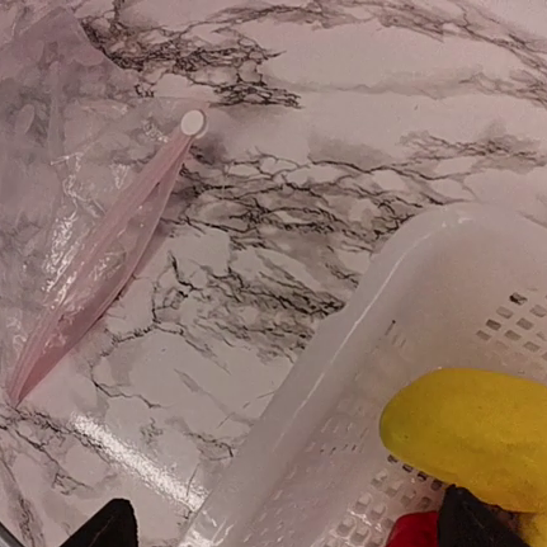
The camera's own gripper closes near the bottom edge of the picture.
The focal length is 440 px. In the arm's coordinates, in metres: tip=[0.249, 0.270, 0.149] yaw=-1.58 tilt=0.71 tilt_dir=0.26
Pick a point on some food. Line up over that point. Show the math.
Food: at (501, 437)
Where the gripper would land: (323, 471)
Error right in the image ≈ 0.075 m
Error up in the image ≈ 0.010 m
Image right, in the arm's axes = (cos(yaw), sin(yaw)) = (cos(-1.58), sin(-1.58)) = (-0.009, -1.000)
Image up, in the arm's axes = (-sin(yaw), cos(yaw)) = (1.000, -0.009)
Move = error right * image right + error up * image up = 0.075 * (-0.009, -1.000) + 0.010 * (1.000, -0.009) = (0.009, -0.075) m
New position = tip + move = (0.249, 0.270) + (0.009, -0.075) = (0.258, 0.195) m
Distance to move = sqrt(0.009^2 + (-0.075)^2) = 0.076 m
Lined up before the move (within 0.02 m)? 0.076 >= 0.02, so no
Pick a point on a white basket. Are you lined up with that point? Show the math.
White basket: at (474, 286)
Where the gripper would land: (323, 471)
Error right in the image ≈ 0.062 m
Error up in the image ≈ 0.070 m
Image right, in the arm's axes = (cos(yaw), sin(yaw)) = (cos(-1.58), sin(-1.58)) = (-0.009, -1.000)
Image up, in the arm's axes = (-sin(yaw), cos(yaw)) = (1.000, -0.009)
Move = error right * image right + error up * image up = 0.062 * (-0.009, -1.000) + 0.070 * (1.000, -0.009) = (0.069, -0.063) m
New position = tip + move = (0.249, 0.270) + (0.069, -0.063) = (0.318, 0.207) m
Distance to move = sqrt(0.069^2 + (-0.063)^2) = 0.093 m
Lined up (within 0.02 m)? 0.093 >= 0.02, so no
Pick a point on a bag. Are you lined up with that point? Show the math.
Bag: at (51, 165)
Where the gripper would land: (323, 471)
Error right in the image ≈ -0.227 m
Error up in the image ≈ 0.215 m
Image right, in the arm's axes = (cos(yaw), sin(yaw)) = (cos(-1.58), sin(-1.58)) = (-0.009, -1.000)
Image up, in the arm's axes = (-sin(yaw), cos(yaw)) = (1.000, -0.009)
Move = error right * image right + error up * image up = -0.227 * (-0.009, -1.000) + 0.215 * (1.000, -0.009) = (0.217, 0.225) m
New position = tip + move = (0.249, 0.270) + (0.217, 0.225) = (0.466, 0.495) m
Distance to move = sqrt(0.217^2 + 0.225^2) = 0.313 m
Lined up (within 0.02 m)? 0.313 >= 0.02, so no
